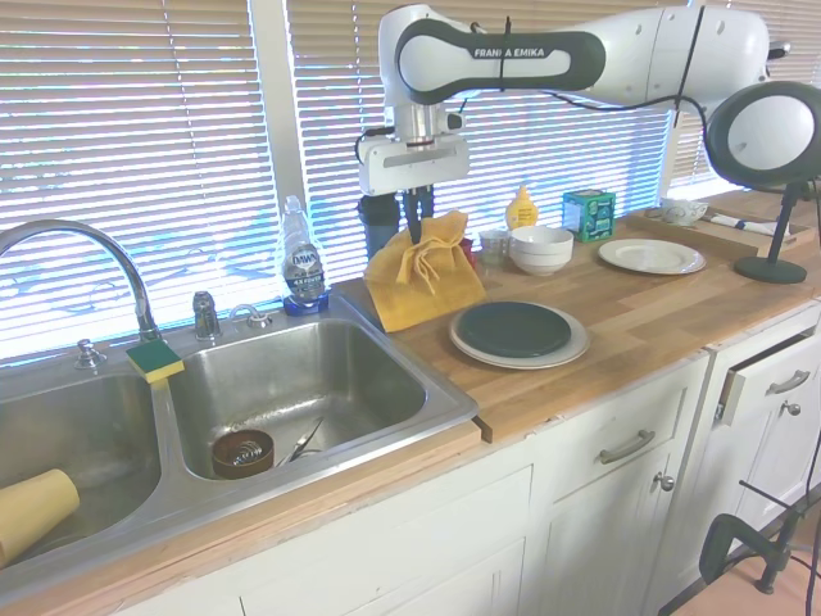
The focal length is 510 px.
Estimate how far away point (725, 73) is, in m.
0.54
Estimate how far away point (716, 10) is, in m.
0.55
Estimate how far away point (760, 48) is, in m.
0.53
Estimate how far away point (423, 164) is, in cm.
82.2
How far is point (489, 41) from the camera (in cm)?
59.7
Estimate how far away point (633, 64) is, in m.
0.57
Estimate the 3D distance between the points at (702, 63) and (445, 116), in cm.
36.3
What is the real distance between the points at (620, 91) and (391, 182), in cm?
34.7
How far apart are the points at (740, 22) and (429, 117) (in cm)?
39.8
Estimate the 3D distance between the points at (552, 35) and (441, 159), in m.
0.29
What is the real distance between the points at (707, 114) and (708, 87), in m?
0.04
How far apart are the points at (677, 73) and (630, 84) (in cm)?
4.9
